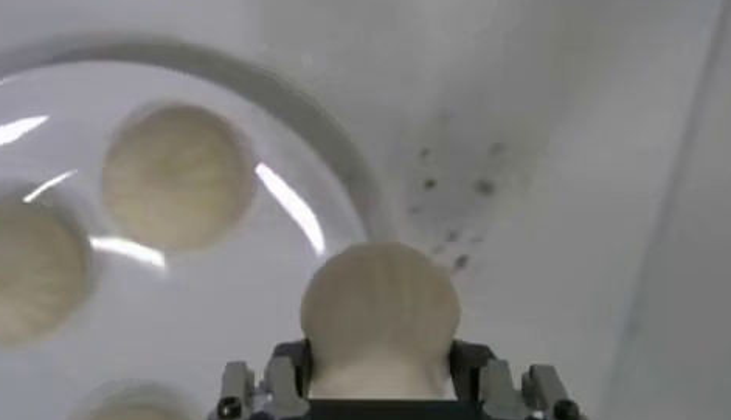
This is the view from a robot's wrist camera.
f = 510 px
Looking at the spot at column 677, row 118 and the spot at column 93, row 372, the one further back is the spot at column 677, row 118.
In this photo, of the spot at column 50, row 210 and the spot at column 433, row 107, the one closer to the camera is the spot at column 50, row 210.
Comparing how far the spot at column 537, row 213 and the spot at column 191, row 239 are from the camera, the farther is the spot at column 537, row 213.
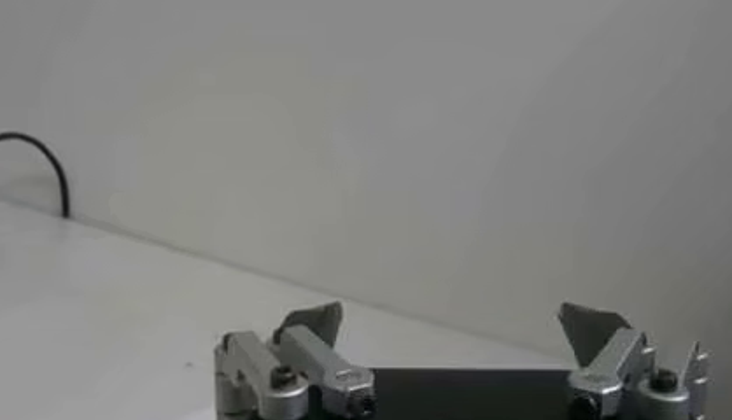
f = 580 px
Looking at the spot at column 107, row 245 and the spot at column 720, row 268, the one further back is the spot at column 107, row 245.
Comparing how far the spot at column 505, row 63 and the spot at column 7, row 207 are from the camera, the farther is the spot at column 7, row 207.
